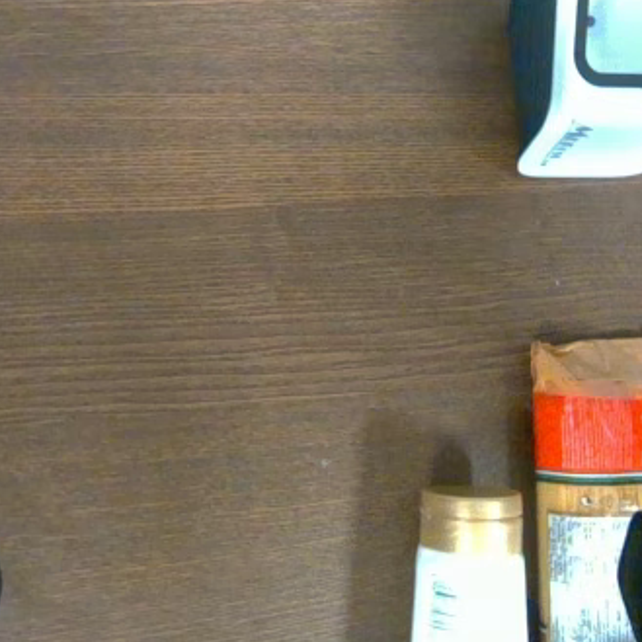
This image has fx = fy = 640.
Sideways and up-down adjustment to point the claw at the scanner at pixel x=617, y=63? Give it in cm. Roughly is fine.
right by 15 cm; up by 5 cm
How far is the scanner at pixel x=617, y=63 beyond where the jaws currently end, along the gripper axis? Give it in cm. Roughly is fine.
26 cm
